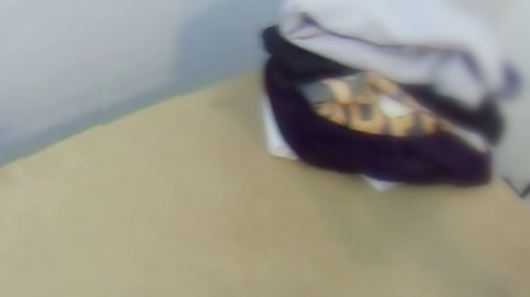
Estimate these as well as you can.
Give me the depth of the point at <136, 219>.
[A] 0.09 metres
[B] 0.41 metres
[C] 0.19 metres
B
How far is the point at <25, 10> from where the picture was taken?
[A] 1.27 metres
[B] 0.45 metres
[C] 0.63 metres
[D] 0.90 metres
B
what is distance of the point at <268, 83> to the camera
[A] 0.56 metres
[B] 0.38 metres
A
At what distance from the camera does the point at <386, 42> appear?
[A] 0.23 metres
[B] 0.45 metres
B
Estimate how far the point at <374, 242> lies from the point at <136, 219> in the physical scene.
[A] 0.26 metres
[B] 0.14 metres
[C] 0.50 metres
A
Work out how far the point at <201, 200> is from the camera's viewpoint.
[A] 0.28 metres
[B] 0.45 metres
B
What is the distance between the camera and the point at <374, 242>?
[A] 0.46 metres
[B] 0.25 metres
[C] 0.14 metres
A
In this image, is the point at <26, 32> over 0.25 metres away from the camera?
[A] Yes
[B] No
A
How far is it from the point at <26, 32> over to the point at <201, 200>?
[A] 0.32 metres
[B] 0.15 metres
A
